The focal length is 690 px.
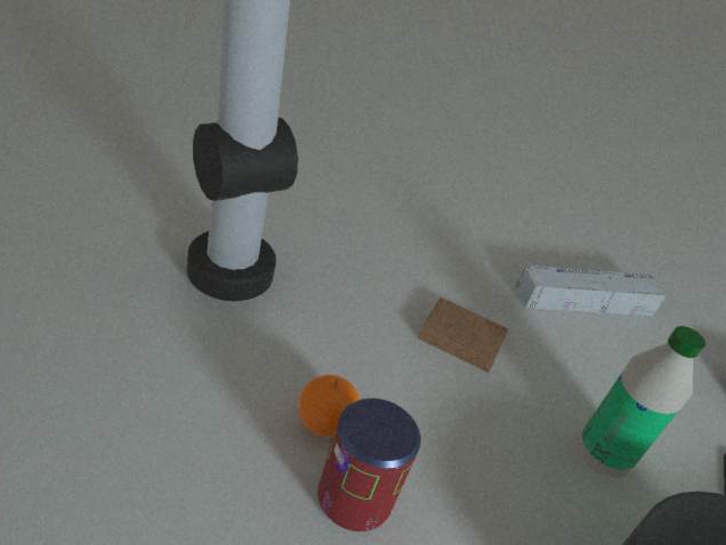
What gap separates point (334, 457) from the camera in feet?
1.988

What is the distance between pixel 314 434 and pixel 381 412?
12.9 cm

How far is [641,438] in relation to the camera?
717 mm

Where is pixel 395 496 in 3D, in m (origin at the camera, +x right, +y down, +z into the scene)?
(0.029, 0.201, 0.622)

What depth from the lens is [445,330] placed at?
850 mm

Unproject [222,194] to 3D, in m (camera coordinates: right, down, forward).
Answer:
(-0.150, -0.083, 0.735)

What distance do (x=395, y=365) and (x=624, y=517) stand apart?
0.288 meters

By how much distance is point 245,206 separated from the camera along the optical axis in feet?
2.537

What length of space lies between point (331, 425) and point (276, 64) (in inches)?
14.32

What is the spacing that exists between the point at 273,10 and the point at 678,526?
0.612 metres

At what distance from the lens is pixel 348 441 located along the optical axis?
0.583 meters

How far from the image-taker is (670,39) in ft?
6.879

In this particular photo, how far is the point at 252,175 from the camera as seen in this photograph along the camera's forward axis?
0.736 metres

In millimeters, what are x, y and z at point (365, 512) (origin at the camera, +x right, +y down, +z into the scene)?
(2, 214, 618)

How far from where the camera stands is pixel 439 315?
2.855 ft

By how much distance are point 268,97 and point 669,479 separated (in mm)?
601

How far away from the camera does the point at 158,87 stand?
120.4 centimetres
